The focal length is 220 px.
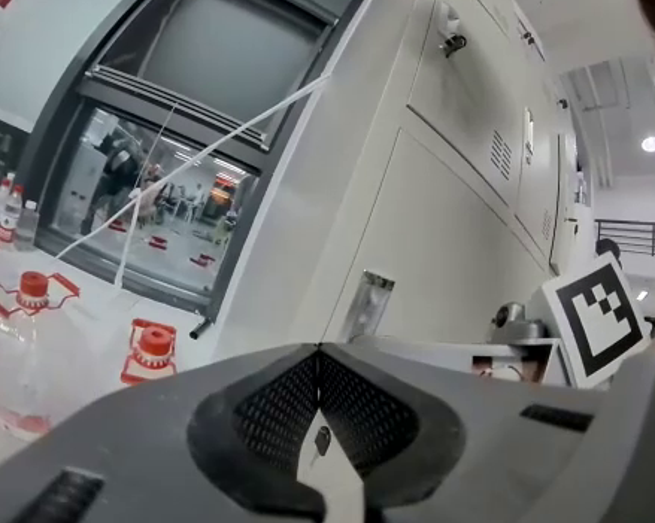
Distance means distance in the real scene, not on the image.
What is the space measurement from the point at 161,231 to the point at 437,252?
97.5 centimetres

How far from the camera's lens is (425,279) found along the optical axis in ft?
0.813

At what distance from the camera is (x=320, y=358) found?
0.106 metres

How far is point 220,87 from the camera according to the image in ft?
2.462

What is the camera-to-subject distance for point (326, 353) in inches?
4.05

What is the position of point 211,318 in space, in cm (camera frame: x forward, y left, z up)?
(83.5, 45.9, -23.6)

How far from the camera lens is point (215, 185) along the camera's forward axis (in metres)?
0.820

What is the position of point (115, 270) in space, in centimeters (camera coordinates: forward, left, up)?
(69.7, 83.9, -6.4)

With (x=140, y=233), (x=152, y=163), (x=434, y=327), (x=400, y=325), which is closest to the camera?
(x=400, y=325)

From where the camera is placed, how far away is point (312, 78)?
0.795m

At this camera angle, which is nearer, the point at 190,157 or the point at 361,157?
the point at 361,157

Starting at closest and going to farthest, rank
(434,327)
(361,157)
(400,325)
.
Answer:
(361,157), (400,325), (434,327)

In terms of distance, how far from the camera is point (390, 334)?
23.8cm

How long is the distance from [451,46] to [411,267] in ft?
0.987

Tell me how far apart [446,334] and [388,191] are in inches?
8.34

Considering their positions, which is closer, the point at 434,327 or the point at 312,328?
the point at 312,328

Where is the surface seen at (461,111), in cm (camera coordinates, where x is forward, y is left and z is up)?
(23.7, -18.4, 19.6)

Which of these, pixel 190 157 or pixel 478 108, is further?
pixel 190 157

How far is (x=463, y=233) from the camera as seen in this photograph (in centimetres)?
26.6

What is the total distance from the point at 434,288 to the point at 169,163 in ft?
3.139

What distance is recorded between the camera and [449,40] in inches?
7.60

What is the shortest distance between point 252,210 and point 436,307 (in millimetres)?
754

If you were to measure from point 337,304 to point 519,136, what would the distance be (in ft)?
1.546
